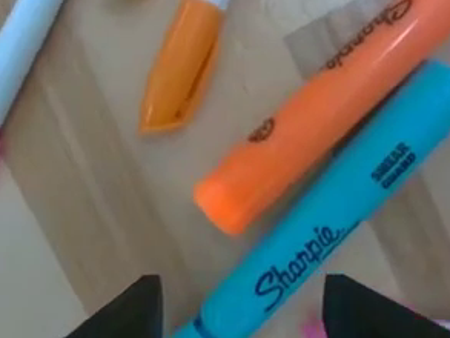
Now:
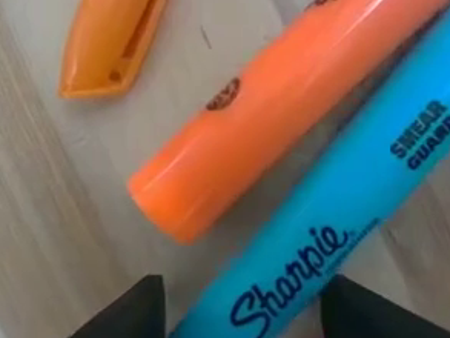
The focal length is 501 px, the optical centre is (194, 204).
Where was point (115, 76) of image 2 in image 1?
[179, 114]
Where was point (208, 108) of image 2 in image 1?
[249, 139]
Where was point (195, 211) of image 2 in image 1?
[241, 214]
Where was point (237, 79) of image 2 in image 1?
[271, 119]
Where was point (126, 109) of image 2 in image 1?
[183, 138]
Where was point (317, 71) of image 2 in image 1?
[328, 116]
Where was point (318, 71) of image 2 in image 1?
[329, 116]
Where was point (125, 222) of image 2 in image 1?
[181, 221]
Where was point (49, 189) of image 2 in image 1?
[123, 197]
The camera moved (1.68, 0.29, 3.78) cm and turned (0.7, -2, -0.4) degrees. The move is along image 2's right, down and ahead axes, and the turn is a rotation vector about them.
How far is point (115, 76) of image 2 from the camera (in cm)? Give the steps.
In image 1: (179, 114)
Lens distortion: small
Corrected for the turn = (179, 114) rotated by (-0.7, 2, 0.4) degrees = (197, 120)
Shift in x = 197 − 115 = 82 px
Pixels from centre = 197 − 194 = 3 px
Depth = (focal length × move right − pixels from centre × move ahead) ÷ shift = (501 × 1.68 − 3 × 3.78) ÷ 82 = (841.68 − 11.34) ÷ 82 = 830.34 ÷ 82 = 10.1 cm
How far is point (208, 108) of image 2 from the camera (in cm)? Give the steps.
In image 1: (249, 139)
Lens distortion: small
Corrected for the turn = (249, 139) rotated by (-0.7, 2, 0.4) degrees = (267, 145)
Shift in x = 267 − 208 = 59 px
Pixels from centre = 267 − 194 = 73 px
Depth = (focal length × move right − pixels from centre × move ahead) ÷ shift = (501 × 1.68 − 73 × 3.78) ÷ 59 = (841.68 − 275.94) ÷ 59 = 565.74 ÷ 59 = 9.6 cm
